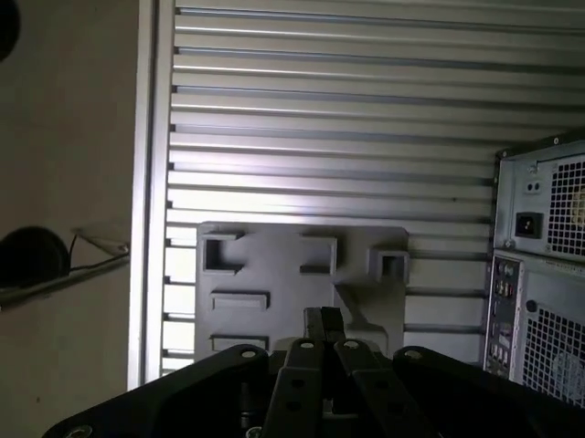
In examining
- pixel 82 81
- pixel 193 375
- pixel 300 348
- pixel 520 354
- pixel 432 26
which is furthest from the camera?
pixel 82 81

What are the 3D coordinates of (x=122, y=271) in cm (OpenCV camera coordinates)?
(-53.8, 15.3, 112.9)

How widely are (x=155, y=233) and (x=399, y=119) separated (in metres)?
0.28

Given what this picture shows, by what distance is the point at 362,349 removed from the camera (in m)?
0.12

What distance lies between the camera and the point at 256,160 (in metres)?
0.37

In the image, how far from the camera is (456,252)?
37.6 centimetres

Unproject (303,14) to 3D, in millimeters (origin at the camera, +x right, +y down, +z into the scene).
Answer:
(11, -211, 362)

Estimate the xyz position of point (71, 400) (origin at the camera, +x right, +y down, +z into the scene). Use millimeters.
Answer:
(-721, 578, 1162)

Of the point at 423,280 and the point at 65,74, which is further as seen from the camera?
the point at 65,74

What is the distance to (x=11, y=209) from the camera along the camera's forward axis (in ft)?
3.77

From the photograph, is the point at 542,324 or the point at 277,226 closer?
the point at 542,324

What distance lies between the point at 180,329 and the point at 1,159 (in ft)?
3.80

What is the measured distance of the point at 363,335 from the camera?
0.780 ft

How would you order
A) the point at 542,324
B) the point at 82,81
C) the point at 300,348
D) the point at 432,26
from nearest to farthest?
the point at 300,348 → the point at 542,324 → the point at 432,26 → the point at 82,81

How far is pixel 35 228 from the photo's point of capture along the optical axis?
1.13 m

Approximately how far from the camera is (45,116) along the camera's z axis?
1128mm

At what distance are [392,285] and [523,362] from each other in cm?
12.9

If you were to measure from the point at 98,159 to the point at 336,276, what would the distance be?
1038 millimetres

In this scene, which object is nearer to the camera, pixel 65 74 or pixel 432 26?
pixel 432 26

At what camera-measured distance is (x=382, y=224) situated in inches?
14.74

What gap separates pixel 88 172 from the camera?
113.4 cm

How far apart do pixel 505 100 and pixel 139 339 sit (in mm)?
456

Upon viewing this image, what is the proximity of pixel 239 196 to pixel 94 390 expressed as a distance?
113.4cm
